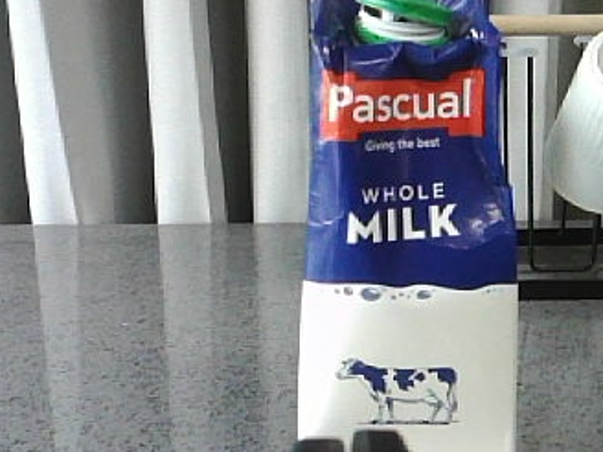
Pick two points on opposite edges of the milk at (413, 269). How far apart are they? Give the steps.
Real size ~ 6.5 cm
Endpoints: (305, 267), (515, 272)
Size in pixels = sqrt((515 - 305)**2 + (272 - 267)**2) = 210 px
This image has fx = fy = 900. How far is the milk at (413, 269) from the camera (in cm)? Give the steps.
Depth = focal length * real size / size in pixels = 900 * 6.5 / 210 = 27.9 cm
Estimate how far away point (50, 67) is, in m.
0.722
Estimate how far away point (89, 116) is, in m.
0.749
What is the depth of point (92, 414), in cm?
43.4
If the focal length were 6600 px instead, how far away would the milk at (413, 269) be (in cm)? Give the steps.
Depth = focal length * real size / size in pixels = 6600 * 6.5 / 210 = 204.3 cm
